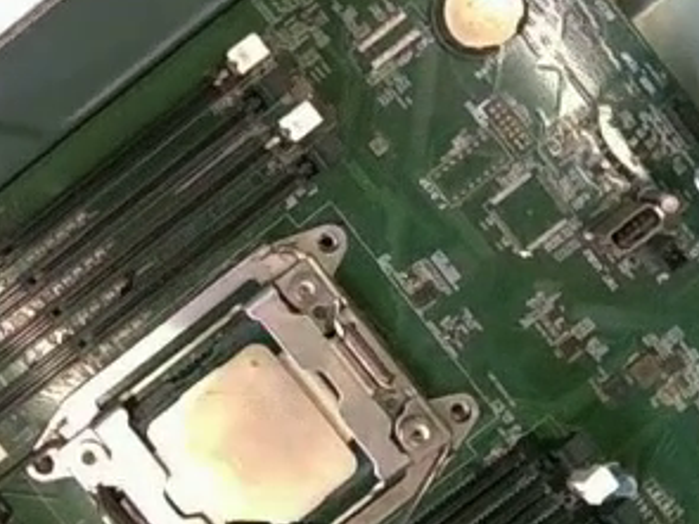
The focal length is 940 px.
the depth at the cpu cover near column 299, row 307? Give it in cm. No need to be exact.
Approx. 24 centimeters.
How far off is the spot at pixel column 245, row 347 from the spot at pixel column 136, row 307? Give it in cm. No need to be exact.
Approx. 3 centimeters.
Checking: how far is the spot at pixel column 486, row 67 from my camera right now? Give it in cm. No need to be exact.
Approx. 25 centimeters.
How far is the spot at pixel column 354, row 141 from me, looking through this camera? Give it in cm. No need to be exact.
Approx. 24 centimeters.
Not the pixel distance, the real one: how far is the spot at pixel column 354, row 141 from the cpu cover near column 299, row 307? Give it in cm. No need to be exact.
Approx. 4 centimeters.
Depth of the spot at pixel column 114, row 58 from the viewer? Give it in cm. No need to be exact.
Approx. 20 centimeters.
Guess how far the spot at pixel column 245, row 347 is from the lens. Give it in cm. No need to be exact.
Approx. 24 centimeters.
